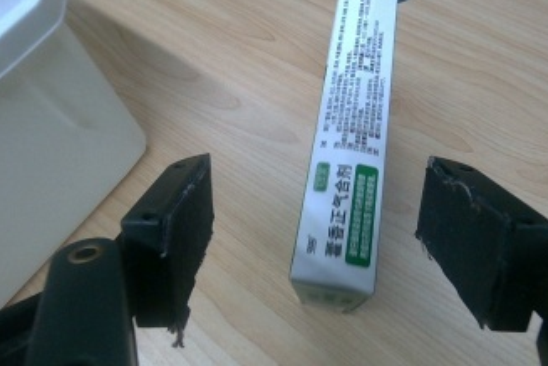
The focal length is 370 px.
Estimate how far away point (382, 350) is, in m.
0.19
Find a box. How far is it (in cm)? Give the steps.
Position in the image: (351, 156)
Opposite edges: (313, 138), (386, 148)
Apparent span = sqrt((386 - 313)^2 + (148 - 138)^2) = 74 px
True span ≈ 2.7 cm
Distance = focal length * true span / apparent span = 370 * 2.7 / 74 = 13.5 cm
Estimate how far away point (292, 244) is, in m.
0.22
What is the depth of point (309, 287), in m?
0.12
